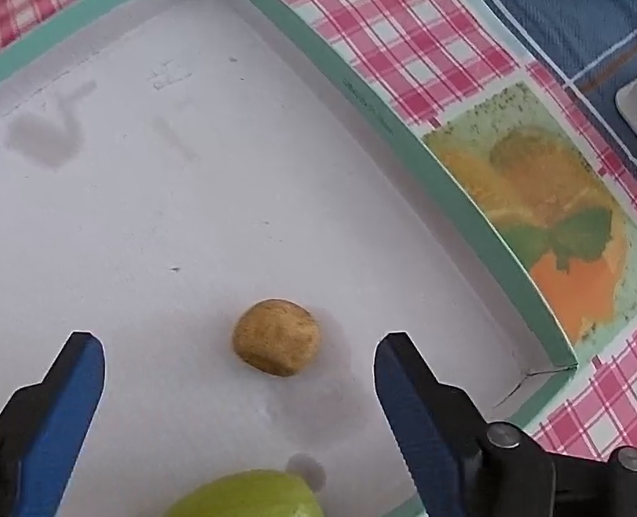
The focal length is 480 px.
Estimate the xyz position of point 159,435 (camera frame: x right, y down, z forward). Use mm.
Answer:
(-52, 61, 150)

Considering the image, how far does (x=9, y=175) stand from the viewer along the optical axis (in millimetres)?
175

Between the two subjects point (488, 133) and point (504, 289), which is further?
point (488, 133)

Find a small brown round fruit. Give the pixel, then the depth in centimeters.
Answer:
(278, 336), 14.1 centimeters

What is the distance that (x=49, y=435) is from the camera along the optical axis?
72 millimetres

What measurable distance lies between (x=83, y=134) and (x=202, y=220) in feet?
0.22

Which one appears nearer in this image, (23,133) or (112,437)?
(112,437)

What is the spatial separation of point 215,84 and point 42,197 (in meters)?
0.09

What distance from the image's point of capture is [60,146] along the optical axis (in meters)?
0.18

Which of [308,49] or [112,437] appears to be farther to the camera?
[308,49]

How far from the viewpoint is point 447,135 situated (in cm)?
19.0

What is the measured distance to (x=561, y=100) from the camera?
0.648 feet

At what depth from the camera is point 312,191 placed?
17.6 centimetres

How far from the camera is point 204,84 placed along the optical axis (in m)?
0.19

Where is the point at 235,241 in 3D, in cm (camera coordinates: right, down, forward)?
(-3.0, -0.6, 17.0)

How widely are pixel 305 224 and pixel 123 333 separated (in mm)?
76

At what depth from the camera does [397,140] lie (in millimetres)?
161
